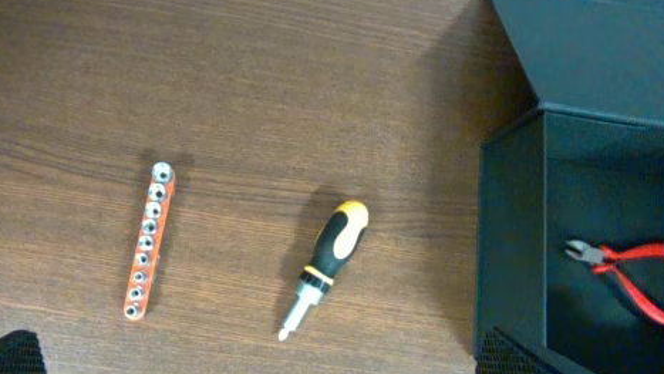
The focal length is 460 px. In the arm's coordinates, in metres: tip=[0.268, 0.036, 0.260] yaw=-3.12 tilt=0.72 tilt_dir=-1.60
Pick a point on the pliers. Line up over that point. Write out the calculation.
Pliers: at (602, 258)
Going straight down, the gripper lands at: (246, 322)
Offset right in the image ≈ 0.293 m
Offset up in the image ≈ 0.055 m
Image right, in the arm's axes = (cos(yaw), sin(yaw)) = (cos(-3.12), sin(-3.12)) = (-1.000, -0.022)
Image up, in the arm's axes = (-sin(yaw), cos(yaw)) = (0.022, -1.000)
Move = offset right × image right + offset up × image up = 0.293 × (-1.000, -0.022) + 0.055 × (0.022, -1.000) = (-0.292, -0.061) m
New position = tip + move = (0.268, 0.036) + (-0.292, -0.061) = (-0.024, -0.025) m
Distance to move = √((-0.292)² + (-0.061)²) = 0.298 m
Lined up already (within 0.02 m)? 0.298 ≥ 0.02, so no
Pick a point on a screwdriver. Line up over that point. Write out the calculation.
Screwdriver: at (340, 236)
Going straight down, the gripper lands at: (246, 322)
Offset right in the image ≈ 0.068 m
Offset up in the image ≈ 0.064 m
Image right, in the arm's axes = (cos(yaw), sin(yaw)) = (cos(-3.12), sin(-3.12)) = (-1.000, -0.022)
Image up, in the arm's axes = (-sin(yaw), cos(yaw)) = (0.022, -1.000)
Move = offset right × image right + offset up × image up = 0.068 × (-1.000, -0.022) + 0.064 × (0.022, -1.000) = (-0.067, -0.065) m
New position = tip + move = (0.268, 0.036) + (-0.067, -0.065) = (0.201, -0.029) m
Distance to move = √((-0.067)² + (-0.065)²) = 0.093 m
Lined up already (within 0.02 m)? 0.093 ≥ 0.02, so no
